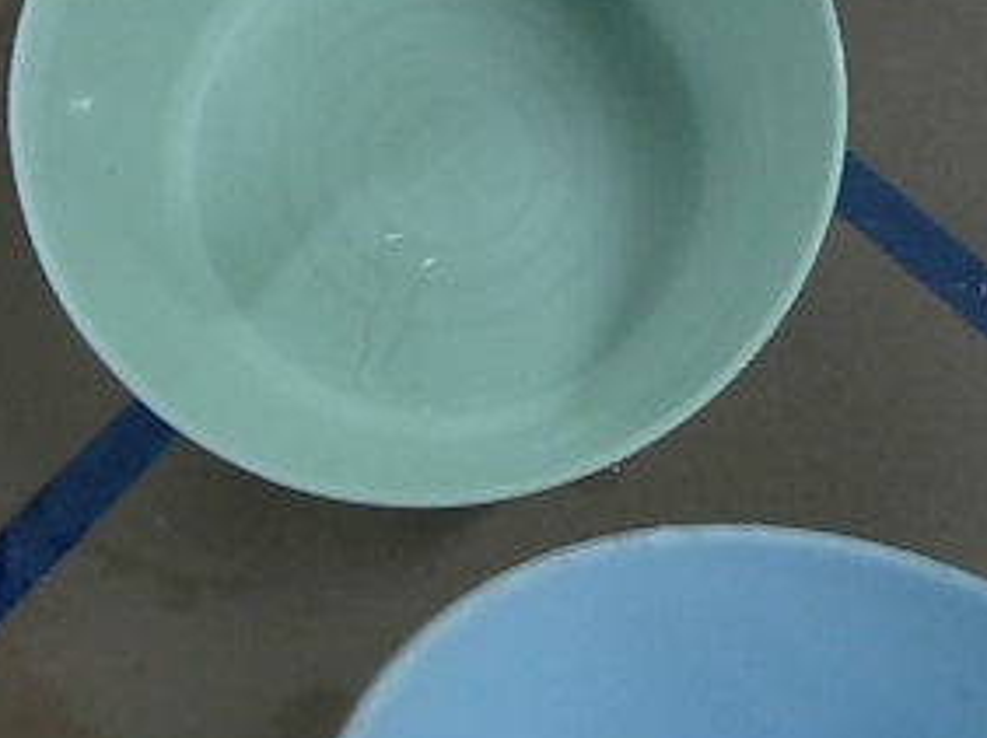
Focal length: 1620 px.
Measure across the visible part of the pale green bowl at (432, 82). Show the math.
Physical size: about 12.0 cm
Edges: (12, 108), (841, 108)
Apparent size = 841 - 12 = 829 px
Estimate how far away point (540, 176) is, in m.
0.27
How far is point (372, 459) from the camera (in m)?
0.24
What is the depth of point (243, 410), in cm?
24.0
